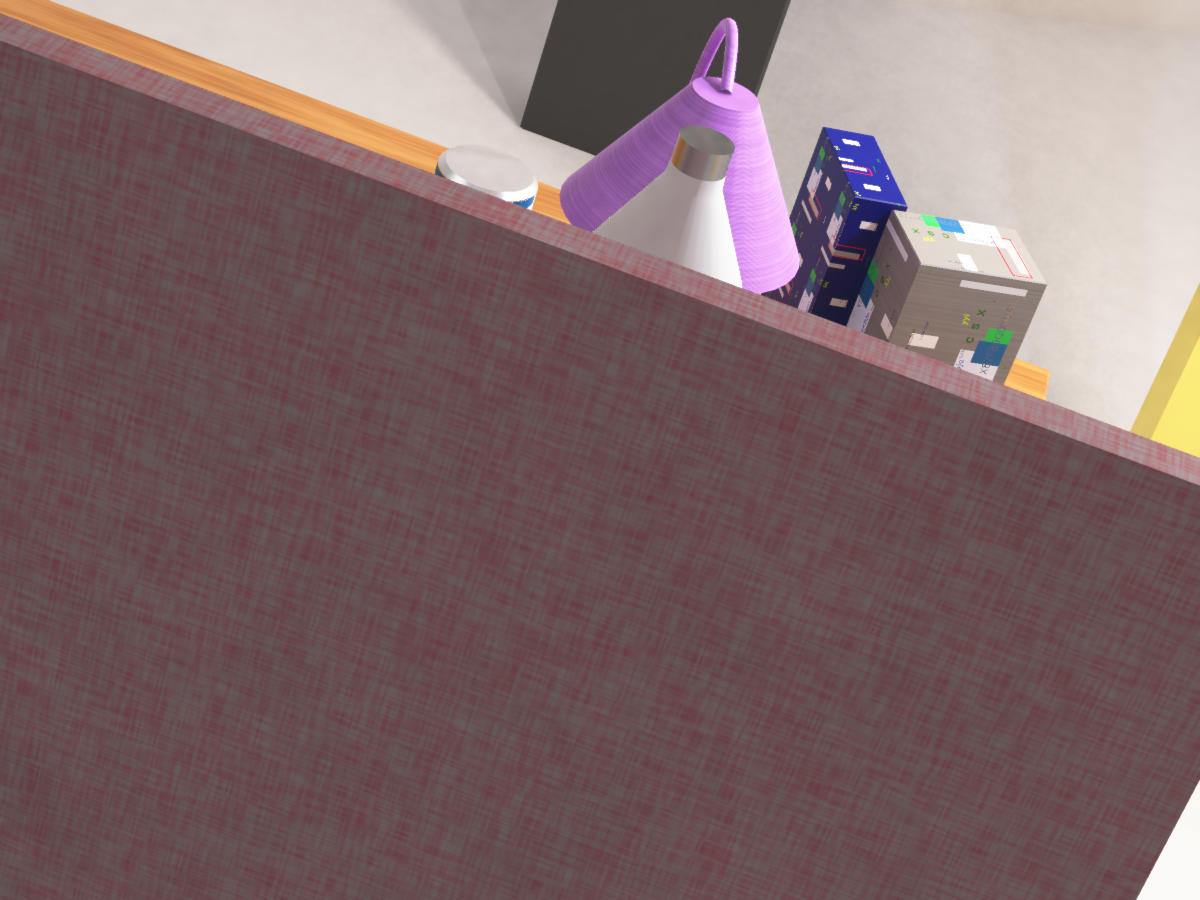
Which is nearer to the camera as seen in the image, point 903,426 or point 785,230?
point 903,426

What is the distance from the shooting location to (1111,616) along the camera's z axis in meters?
1.012

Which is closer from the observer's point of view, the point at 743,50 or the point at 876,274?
the point at 876,274

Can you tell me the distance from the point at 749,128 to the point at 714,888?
58.5 cm

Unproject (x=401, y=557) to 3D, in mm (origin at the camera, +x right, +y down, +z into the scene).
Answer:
(-78, 42, 1070)

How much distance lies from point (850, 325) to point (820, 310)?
0.074 ft

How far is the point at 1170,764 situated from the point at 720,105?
632 millimetres

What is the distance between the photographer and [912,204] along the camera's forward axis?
4191 millimetres

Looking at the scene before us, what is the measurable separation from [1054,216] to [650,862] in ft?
10.835

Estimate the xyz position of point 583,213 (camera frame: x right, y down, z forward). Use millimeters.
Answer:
(-10, -137, 1588)

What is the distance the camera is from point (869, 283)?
5.849 feet

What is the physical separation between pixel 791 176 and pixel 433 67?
565 mm

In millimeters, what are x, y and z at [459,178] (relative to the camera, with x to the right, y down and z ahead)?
(-88, -171, 1723)

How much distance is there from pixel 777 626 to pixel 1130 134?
3.755 m

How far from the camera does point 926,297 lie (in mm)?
1726

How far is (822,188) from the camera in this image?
181.2 cm

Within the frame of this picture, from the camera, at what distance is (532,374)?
1.017 metres

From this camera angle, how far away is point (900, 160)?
4.310 m

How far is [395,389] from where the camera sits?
103.3 cm

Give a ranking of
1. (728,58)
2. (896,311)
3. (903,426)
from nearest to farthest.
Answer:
1. (903,426)
2. (728,58)
3. (896,311)

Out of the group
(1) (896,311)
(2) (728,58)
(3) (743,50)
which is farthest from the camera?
(3) (743,50)

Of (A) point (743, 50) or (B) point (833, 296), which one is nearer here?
(B) point (833, 296)

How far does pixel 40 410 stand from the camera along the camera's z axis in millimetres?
1074
